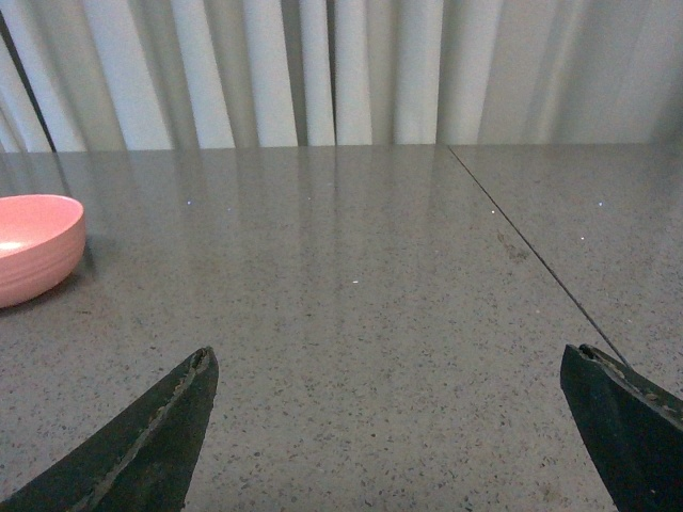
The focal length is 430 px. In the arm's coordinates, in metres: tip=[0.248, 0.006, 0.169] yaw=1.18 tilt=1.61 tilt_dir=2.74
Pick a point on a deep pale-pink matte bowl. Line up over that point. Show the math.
Deep pale-pink matte bowl: pixel (41, 226)
Where the gripper would land: below the image
Error right in the image ≈ -0.294 m
Error up in the image ≈ 0.289 m
Image right, in the arm's axes = (cos(yaw), sin(yaw)) = (cos(1.18), sin(1.18)) = (0.381, 0.925)
Image up, in the arm's axes = (-sin(yaw), cos(yaw)) = (-0.925, 0.381)
Move = error right × image right + error up × image up = -0.294 × (0.381, 0.925) + 0.289 × (-0.925, 0.381) = (-0.379, -0.162) m
Target = tip + move = (0.248, 0.006) + (-0.379, -0.162) = (-0.131, -0.156) m
Distance to move = √((-0.379)² + (-0.162)²) = 0.412 m
Lined up before the move (within 0.02 m)? 0.412 ≥ 0.02, so no
